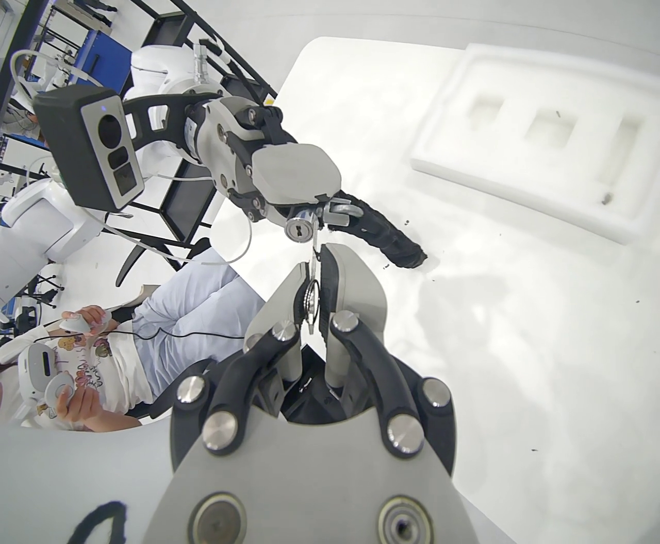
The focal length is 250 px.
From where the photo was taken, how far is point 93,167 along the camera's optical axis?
0.440 feet

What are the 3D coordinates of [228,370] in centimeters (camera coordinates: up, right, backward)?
(-3.2, -2.8, -7.2)

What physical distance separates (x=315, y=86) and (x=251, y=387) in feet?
2.153

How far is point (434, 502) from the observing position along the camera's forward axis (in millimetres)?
47

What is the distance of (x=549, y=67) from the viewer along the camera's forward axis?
302 millimetres

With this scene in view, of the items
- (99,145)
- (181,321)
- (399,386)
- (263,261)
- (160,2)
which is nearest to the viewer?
(399,386)

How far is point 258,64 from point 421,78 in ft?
5.355

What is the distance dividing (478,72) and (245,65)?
0.788 meters

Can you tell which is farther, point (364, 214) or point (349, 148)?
point (349, 148)

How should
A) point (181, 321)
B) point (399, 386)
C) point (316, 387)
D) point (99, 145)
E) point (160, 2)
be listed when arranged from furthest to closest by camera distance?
point (160, 2), point (316, 387), point (181, 321), point (99, 145), point (399, 386)

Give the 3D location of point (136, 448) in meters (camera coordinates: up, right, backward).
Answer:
(-0.237, -0.236, -0.289)

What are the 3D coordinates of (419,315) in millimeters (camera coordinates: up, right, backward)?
(-86, 156, -391)

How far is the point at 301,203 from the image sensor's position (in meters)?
0.148

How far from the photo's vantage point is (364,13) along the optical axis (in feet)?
3.966

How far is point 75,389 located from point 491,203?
3.303 ft

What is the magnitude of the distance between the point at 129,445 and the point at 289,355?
37.3cm

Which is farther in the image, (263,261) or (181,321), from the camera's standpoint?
(181,321)

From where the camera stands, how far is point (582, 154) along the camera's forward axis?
0.286m

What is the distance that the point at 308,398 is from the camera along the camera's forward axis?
827 mm

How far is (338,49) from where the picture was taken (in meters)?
0.529

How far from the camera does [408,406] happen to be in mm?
62

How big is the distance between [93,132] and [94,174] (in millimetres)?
25
